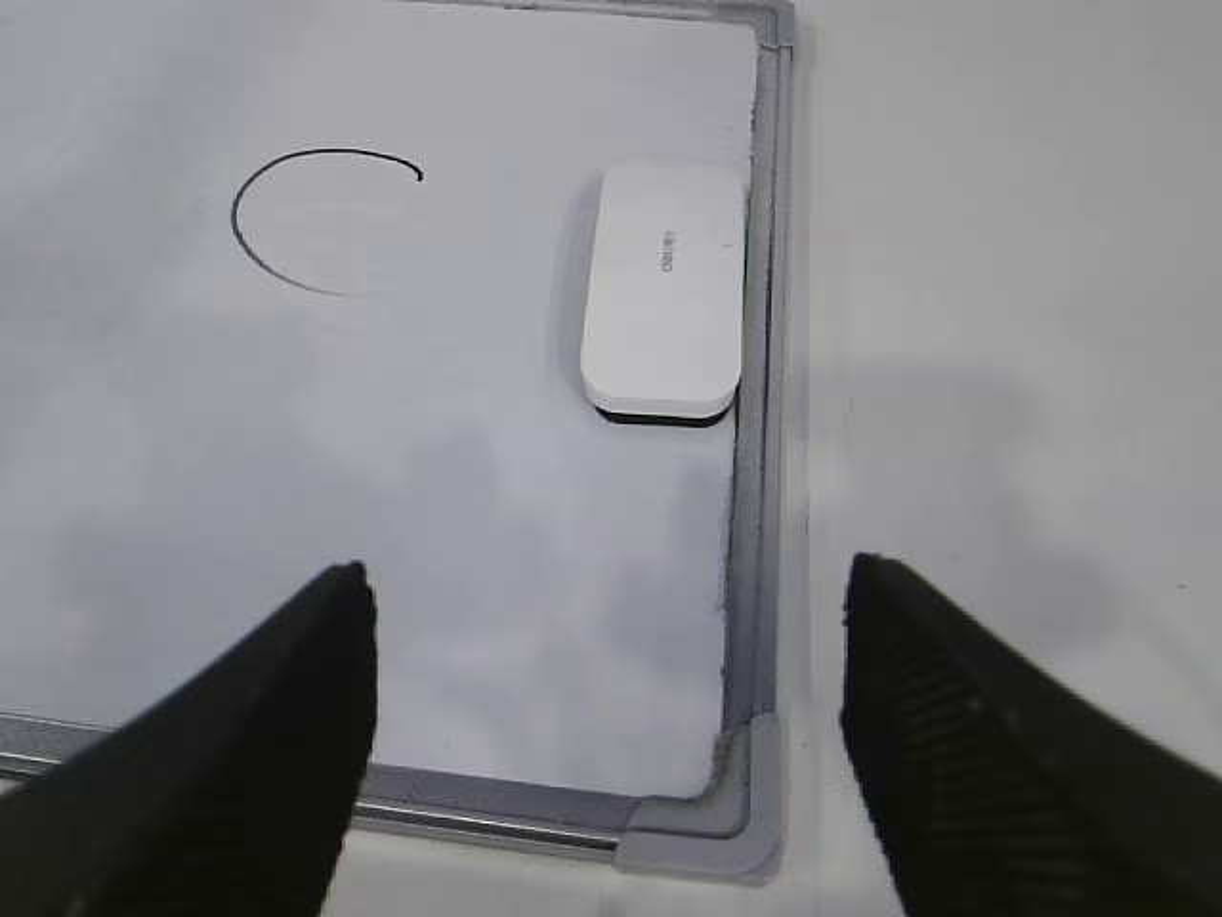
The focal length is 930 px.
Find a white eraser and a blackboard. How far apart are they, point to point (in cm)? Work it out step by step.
White eraser: at (665, 285), depth ≈ 38.3 cm
Blackboard: at (770, 232), depth ≈ 42.9 cm
Gap in the image plane ≈ 5.9 cm
Depth gap = 42.9 - 38.3 = 4.6 cm
Straight-line distance = √(gap in the image plane² + depth gap²) = √(5.9² + 4.6²) = 7.5 cm
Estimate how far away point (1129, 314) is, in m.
0.404
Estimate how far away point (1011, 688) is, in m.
0.087
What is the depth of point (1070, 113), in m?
0.480
